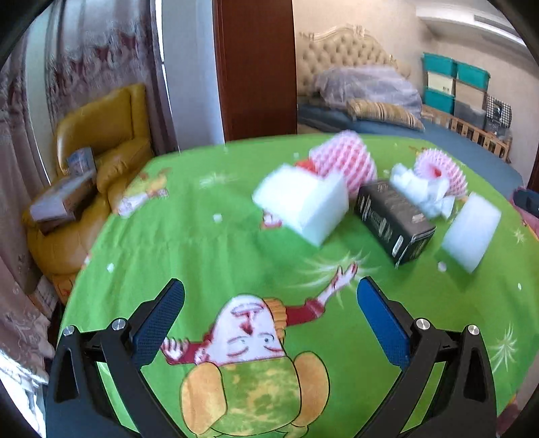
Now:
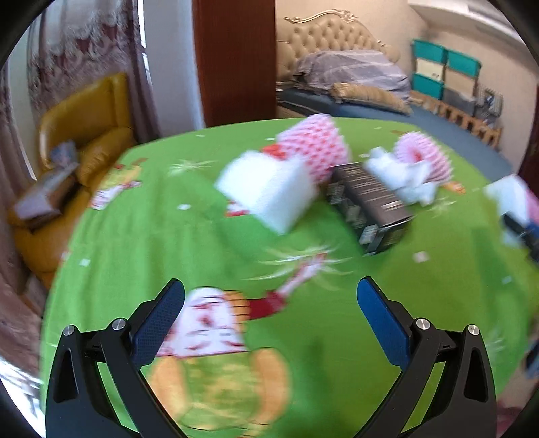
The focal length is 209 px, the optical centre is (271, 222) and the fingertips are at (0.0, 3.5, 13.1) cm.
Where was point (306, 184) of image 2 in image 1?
[342, 198]
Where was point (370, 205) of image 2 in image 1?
[396, 218]
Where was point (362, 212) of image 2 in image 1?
[388, 225]
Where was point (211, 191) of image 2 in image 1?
[246, 203]
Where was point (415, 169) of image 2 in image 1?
[435, 185]
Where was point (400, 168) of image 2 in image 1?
[422, 183]
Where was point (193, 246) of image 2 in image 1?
[230, 255]
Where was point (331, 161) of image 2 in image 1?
[361, 177]
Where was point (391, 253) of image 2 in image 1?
[417, 263]
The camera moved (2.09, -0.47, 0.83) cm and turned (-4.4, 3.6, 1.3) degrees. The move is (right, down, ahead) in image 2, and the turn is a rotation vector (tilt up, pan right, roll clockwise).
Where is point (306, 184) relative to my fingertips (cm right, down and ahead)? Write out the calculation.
Match in image 1: (342, 198)
Lens distortion: too large to triangulate
Depth ≈ 16.3 cm
Right of the camera ≈ 2.8 cm
Down from the camera ≈ -3.1 cm
From the fingertips = (right, down, depth) - fingertips = (2.8, -3.1, 16.3) - (0.0, 3.5, 13.1) = (2.8, -6.6, 3.2) cm
Between the fingers? no
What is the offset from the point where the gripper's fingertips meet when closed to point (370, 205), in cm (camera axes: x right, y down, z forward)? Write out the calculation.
Match in image 1: (396, 218)
Lens distortion: too large to triangulate
Depth ≈ 15.5 cm
Right of the camera ≈ 8.1 cm
Down from the camera ≈ -1.5 cm
From the fingertips = (right, down, depth) - fingertips = (8.1, -1.5, 15.5) - (0.0, 3.5, 13.1) = (8.1, -5.0, 2.4) cm
Between the fingers? no
